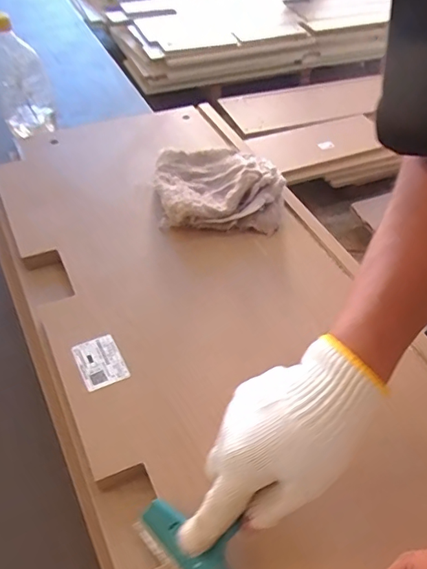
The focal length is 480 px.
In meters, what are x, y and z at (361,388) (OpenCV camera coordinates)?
(0.093, 0.065, 0.286)

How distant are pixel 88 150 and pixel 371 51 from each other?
2.22m

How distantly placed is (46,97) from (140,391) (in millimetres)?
709

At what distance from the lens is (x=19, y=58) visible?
2.961 feet

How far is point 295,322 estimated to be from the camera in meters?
0.50

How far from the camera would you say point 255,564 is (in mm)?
317

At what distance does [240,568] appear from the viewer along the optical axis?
0.32 metres

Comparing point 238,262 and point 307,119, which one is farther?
point 307,119

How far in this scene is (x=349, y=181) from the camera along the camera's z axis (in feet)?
5.92

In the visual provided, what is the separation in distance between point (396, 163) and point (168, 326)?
1.60 m

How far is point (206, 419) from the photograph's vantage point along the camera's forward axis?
16.87 inches

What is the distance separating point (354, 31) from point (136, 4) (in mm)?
1028

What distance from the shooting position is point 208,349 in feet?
1.59

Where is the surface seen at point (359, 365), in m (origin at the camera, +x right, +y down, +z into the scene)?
(0.093, 0.052, 0.292)

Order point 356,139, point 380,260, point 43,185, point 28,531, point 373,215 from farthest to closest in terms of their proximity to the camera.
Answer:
point 356,139, point 373,215, point 43,185, point 28,531, point 380,260

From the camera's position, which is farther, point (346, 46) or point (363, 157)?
point (346, 46)

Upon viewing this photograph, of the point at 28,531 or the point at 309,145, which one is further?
the point at 309,145

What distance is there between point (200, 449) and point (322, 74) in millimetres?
2333

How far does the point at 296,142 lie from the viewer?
6.023 ft

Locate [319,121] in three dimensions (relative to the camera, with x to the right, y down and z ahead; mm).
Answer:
(416, -610, 1931)

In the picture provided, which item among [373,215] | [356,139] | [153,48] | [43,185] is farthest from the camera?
[153,48]

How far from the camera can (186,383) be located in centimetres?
45.7

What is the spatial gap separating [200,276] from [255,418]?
281 millimetres
